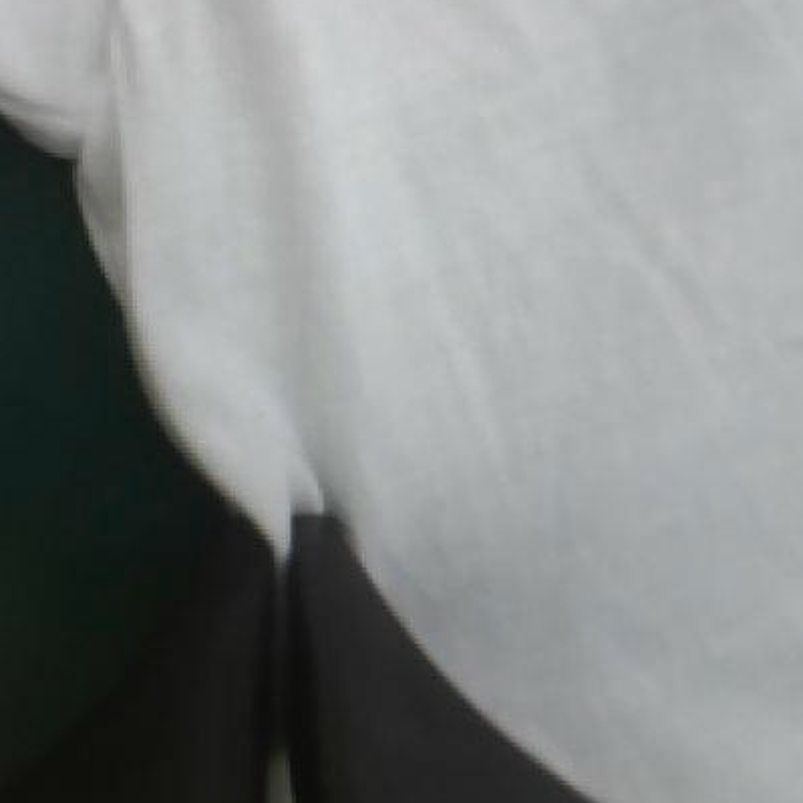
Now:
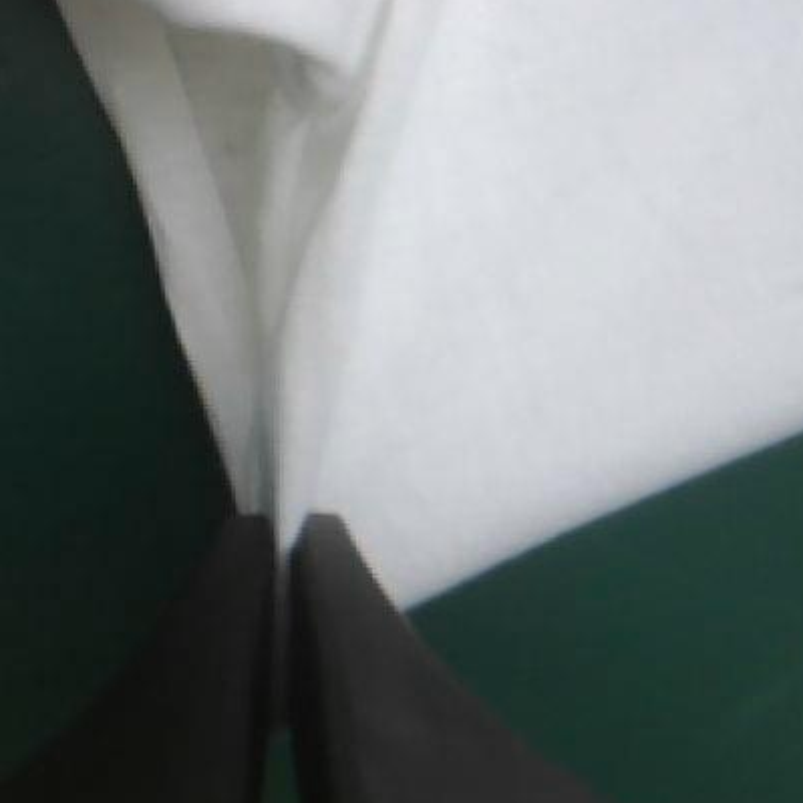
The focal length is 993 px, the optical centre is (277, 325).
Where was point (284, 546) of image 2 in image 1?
on the gripper
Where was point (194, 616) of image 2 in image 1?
on the gripper
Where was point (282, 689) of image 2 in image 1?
on the gripper
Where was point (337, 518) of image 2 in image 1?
moved
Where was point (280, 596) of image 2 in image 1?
on the gripper
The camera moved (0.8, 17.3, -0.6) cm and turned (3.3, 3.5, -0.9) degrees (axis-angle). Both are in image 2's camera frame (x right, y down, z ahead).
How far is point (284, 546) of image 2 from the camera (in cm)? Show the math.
Match in image 1: it moves with the camera, so can't triangulate
Depth ≈ 11.6 cm
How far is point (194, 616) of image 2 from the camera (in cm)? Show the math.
Match in image 1: it moves with the camera, so can't triangulate
Depth ≈ 9.1 cm
